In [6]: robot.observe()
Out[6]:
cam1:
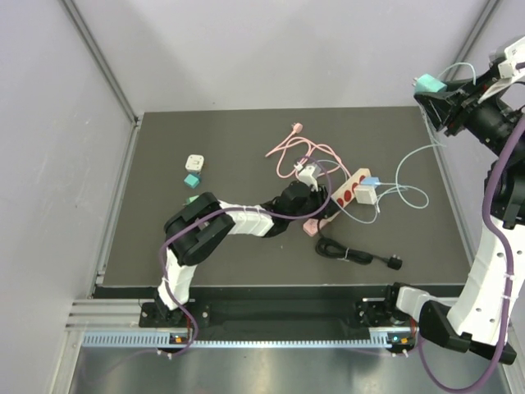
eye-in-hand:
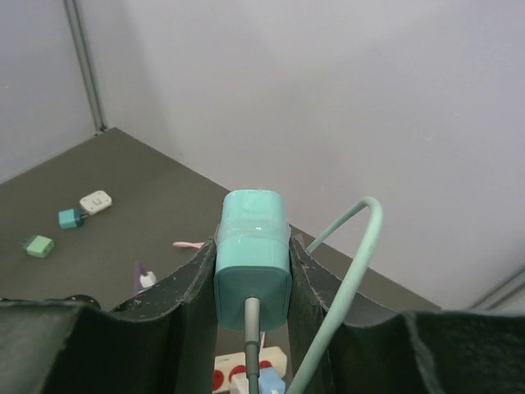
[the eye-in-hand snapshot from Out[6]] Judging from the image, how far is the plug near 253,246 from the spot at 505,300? Straight line: 73.9 centimeters.
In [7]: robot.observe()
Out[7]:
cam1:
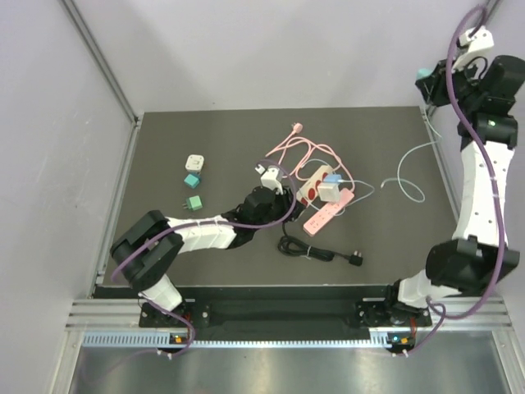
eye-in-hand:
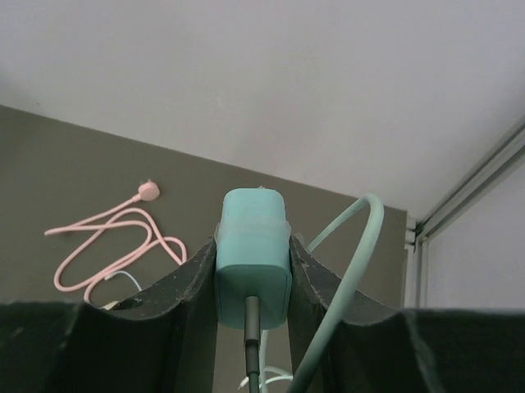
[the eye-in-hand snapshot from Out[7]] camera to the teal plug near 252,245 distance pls It's roughly 11.5 centimeters from the lens.
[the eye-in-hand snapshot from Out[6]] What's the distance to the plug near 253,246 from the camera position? The depth is 11.6 centimeters.
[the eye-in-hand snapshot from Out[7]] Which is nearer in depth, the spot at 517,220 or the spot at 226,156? The spot at 517,220, I think.
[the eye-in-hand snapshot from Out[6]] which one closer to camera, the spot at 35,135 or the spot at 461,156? Going with the spot at 461,156.
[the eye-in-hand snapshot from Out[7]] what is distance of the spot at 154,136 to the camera Approximately 67.2 centimeters.
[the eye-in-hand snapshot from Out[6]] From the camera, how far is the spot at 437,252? The spot at 437,252 sits about 69.3 centimeters away.
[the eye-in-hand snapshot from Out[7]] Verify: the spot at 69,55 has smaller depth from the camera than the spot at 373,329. Nope
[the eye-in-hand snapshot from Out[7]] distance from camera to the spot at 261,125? Close to 55.0 centimeters.
